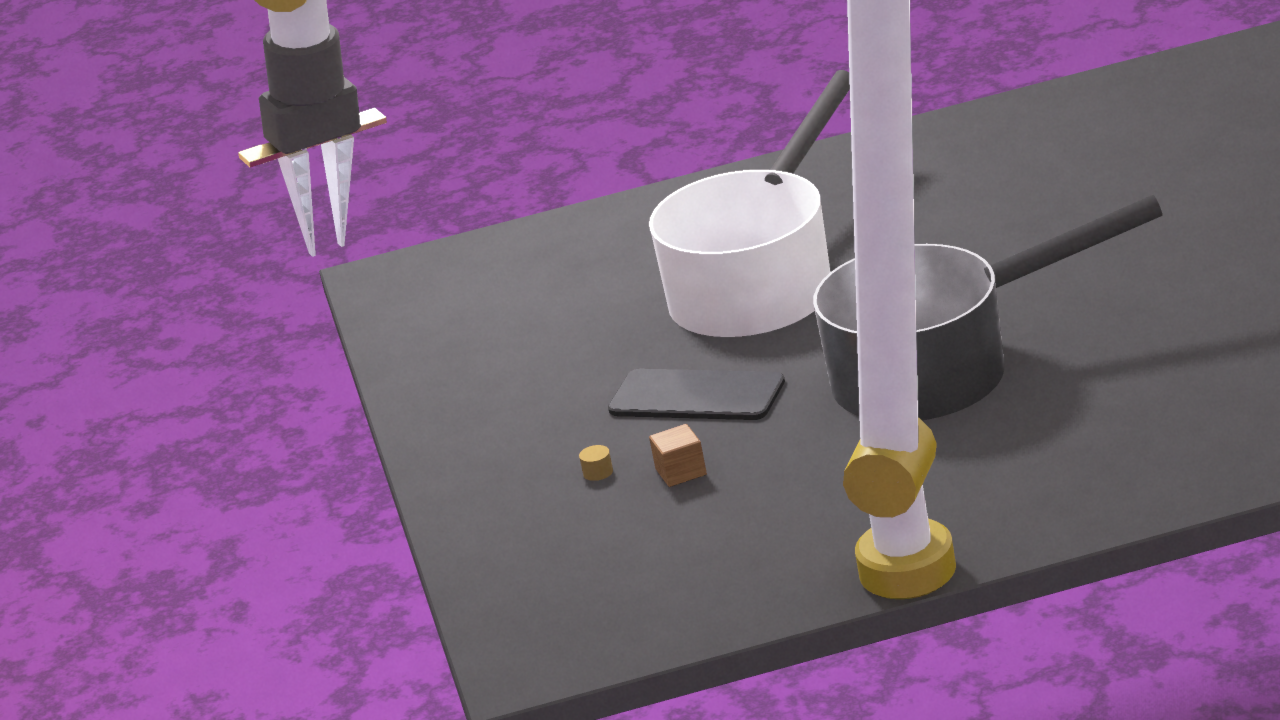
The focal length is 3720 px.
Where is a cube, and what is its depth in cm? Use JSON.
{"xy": [677, 455], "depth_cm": 339.6}
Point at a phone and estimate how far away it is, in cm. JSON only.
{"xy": [697, 394], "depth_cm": 353.0}
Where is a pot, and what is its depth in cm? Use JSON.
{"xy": [958, 301], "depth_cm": 353.9}
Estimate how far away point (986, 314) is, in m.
3.423
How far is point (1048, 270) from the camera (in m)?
3.637
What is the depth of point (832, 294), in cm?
351.3
